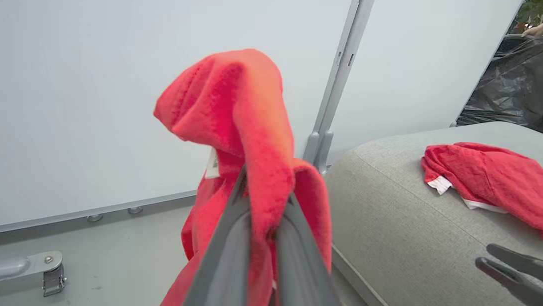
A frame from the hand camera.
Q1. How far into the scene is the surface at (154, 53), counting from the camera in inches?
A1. About 18.2 in.

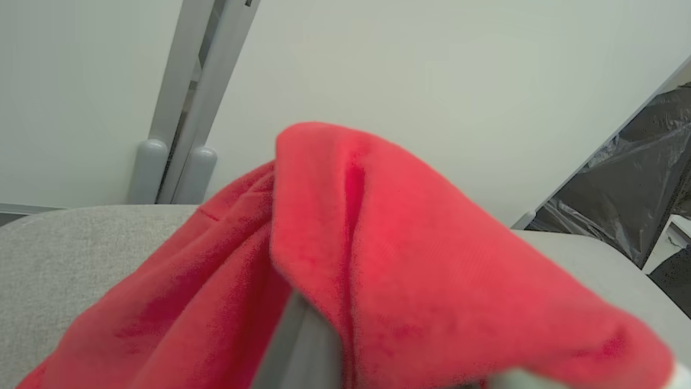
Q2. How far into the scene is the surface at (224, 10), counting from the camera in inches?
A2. About 17.7 in.

